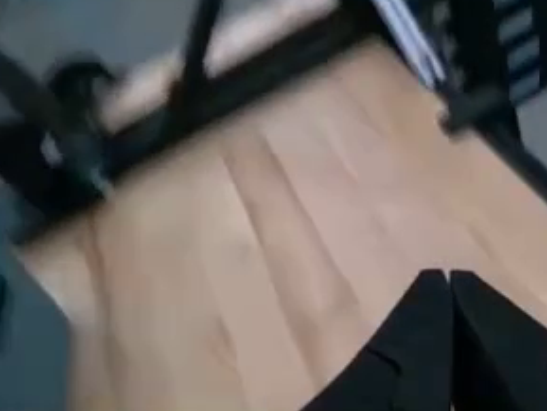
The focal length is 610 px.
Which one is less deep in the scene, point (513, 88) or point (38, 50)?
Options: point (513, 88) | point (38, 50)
point (513, 88)
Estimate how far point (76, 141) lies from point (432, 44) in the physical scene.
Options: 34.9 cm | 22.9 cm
34.9 cm
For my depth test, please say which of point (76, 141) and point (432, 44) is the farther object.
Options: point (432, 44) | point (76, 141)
point (76, 141)
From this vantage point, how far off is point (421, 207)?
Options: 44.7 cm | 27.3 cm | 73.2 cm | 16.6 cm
44.7 cm
